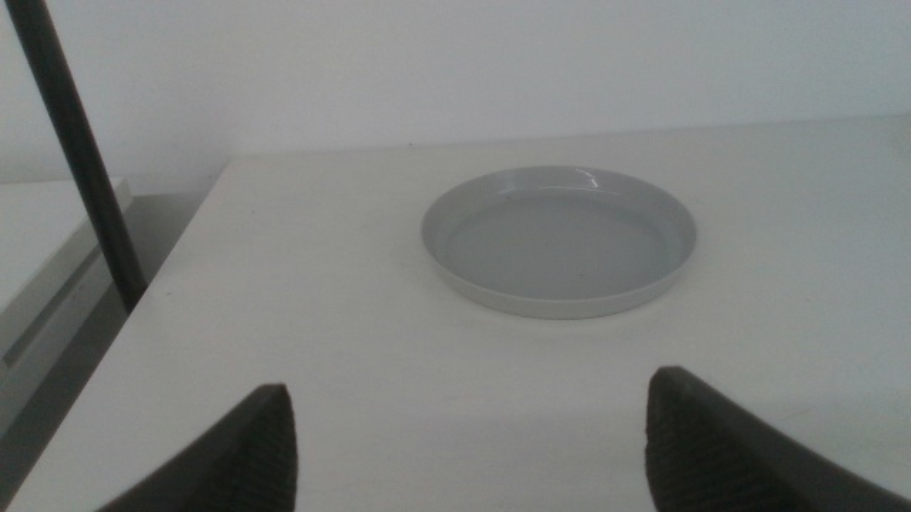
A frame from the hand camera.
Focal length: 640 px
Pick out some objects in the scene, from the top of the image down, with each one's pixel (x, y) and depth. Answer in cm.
1. black pole: [32, 20], 35.8 cm
2. gray round tray: [551, 242], 46.0 cm

